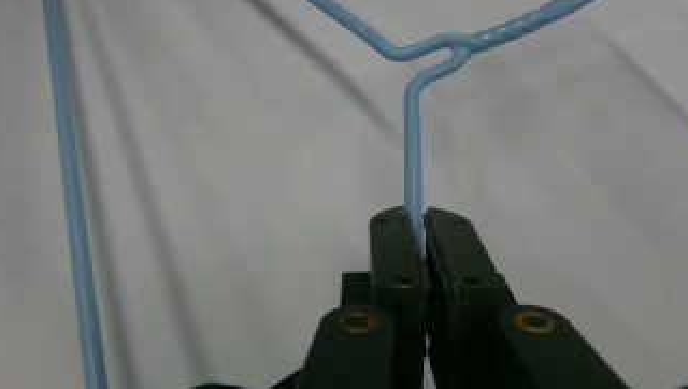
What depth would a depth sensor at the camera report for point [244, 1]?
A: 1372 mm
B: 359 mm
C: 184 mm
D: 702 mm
C: 184 mm
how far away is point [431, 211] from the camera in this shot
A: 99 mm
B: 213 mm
A: 99 mm
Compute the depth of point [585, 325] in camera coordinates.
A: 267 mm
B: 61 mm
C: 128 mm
C: 128 mm
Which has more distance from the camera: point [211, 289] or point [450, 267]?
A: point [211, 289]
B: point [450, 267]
A: point [211, 289]
